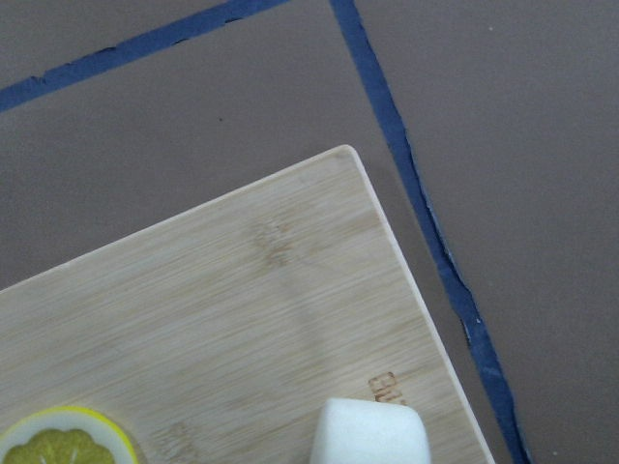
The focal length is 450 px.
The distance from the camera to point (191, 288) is 17 cm.
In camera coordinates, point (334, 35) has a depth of 19 cm.
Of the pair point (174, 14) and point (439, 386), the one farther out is point (174, 14).
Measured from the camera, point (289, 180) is 17 cm away.
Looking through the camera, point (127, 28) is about 19 cm away.
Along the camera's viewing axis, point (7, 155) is 19 cm out.
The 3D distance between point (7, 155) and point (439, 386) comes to 20 cm.
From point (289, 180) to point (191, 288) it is 6 cm.
